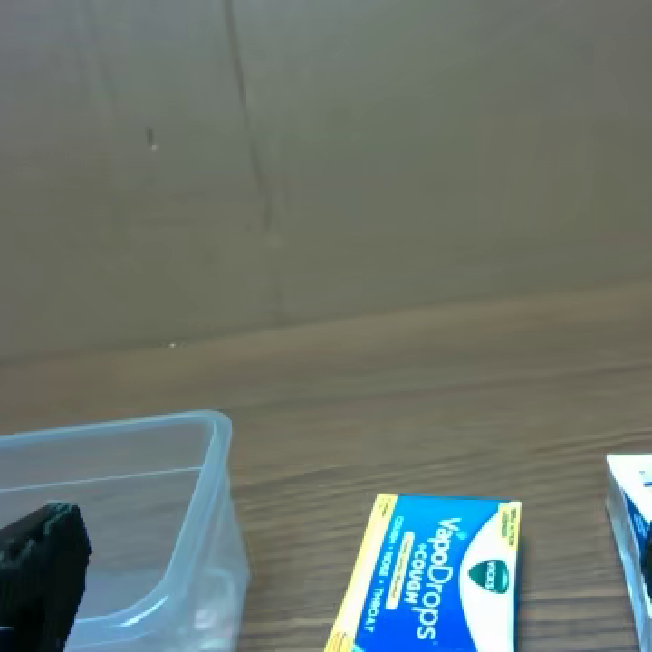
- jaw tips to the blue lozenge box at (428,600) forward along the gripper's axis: 12 cm
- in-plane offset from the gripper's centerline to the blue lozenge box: right: 3 cm / down: 15 cm
